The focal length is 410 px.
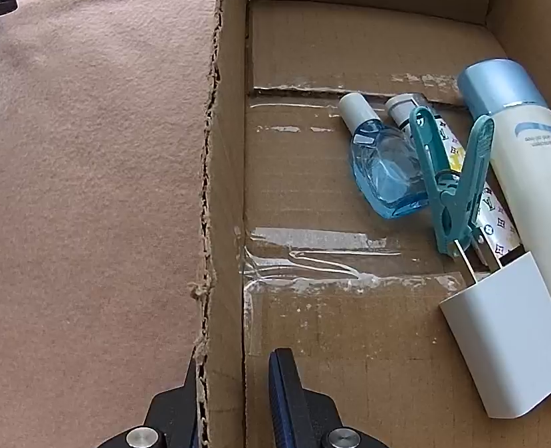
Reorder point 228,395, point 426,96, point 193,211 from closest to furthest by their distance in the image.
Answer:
point 228,395, point 193,211, point 426,96

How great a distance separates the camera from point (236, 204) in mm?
135

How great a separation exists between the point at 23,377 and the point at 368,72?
20.4 cm

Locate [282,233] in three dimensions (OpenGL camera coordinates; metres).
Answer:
(0.003, -0.004, -0.152)

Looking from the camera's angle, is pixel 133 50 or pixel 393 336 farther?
pixel 133 50

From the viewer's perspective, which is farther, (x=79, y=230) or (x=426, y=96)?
(x=426, y=96)

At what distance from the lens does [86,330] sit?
13.6cm

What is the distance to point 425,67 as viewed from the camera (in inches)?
7.67

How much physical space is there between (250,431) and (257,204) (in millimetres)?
82

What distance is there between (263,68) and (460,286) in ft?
0.424

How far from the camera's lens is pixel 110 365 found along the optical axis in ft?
0.432

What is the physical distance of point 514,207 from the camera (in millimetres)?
145

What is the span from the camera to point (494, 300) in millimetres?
116

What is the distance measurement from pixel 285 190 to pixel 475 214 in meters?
0.073

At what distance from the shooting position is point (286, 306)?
0.139 meters

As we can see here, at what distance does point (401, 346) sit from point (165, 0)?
0.228 metres

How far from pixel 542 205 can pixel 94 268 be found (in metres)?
0.175

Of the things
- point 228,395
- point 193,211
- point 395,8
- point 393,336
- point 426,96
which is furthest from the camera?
point 395,8

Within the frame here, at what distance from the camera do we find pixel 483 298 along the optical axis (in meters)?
0.117

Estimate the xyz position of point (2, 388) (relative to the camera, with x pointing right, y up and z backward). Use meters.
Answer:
(-0.104, -0.062, -0.123)

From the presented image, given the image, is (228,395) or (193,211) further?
(193,211)

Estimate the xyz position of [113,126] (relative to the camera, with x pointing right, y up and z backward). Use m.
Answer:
(-0.074, 0.046, -0.176)

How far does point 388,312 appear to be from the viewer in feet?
0.456
